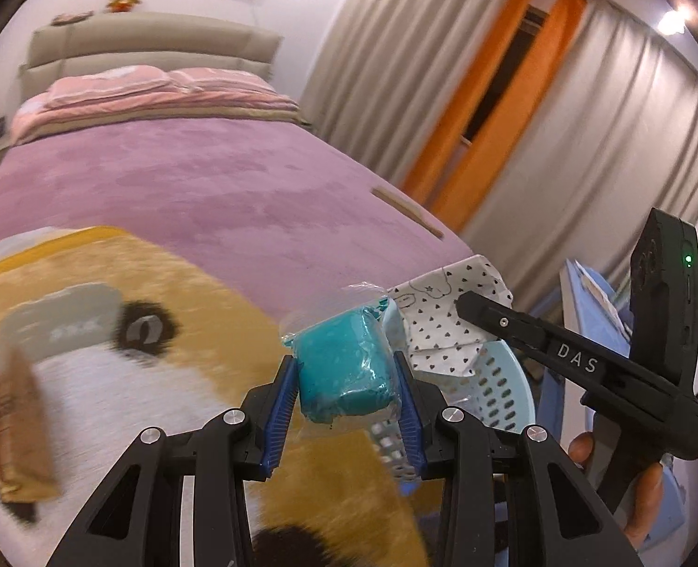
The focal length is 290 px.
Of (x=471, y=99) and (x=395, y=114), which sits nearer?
(x=471, y=99)

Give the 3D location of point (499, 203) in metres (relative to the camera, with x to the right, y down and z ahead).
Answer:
(0.901, -0.485, 1.517)

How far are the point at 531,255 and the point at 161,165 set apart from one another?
6.073 ft

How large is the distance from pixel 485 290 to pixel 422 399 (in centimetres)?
11.0

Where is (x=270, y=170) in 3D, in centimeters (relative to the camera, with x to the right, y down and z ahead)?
(-27.3, -39.6, 92.6)

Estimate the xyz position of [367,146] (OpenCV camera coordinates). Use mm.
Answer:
(141, -1014, 1952)

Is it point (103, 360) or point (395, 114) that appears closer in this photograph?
point (103, 360)

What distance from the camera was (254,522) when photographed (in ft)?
0.379

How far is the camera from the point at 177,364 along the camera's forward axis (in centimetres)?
16.5

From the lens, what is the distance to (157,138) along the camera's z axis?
2.721ft

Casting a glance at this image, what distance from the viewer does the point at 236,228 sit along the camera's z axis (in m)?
0.614

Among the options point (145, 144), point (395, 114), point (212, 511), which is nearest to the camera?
point (212, 511)

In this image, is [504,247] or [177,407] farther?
[504,247]

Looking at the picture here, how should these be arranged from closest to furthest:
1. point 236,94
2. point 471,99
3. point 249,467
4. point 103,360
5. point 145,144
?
point 249,467
point 103,360
point 145,144
point 236,94
point 471,99

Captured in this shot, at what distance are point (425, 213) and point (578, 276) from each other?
0.853 metres

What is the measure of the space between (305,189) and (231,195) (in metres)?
0.274

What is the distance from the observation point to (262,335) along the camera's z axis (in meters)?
0.213

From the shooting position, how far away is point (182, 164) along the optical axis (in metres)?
0.739

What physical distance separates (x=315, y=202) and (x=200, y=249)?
0.432 meters

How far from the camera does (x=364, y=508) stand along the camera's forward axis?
145 mm

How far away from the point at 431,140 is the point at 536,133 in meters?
0.704

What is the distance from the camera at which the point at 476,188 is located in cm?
159.2

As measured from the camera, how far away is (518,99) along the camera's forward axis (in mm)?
1238
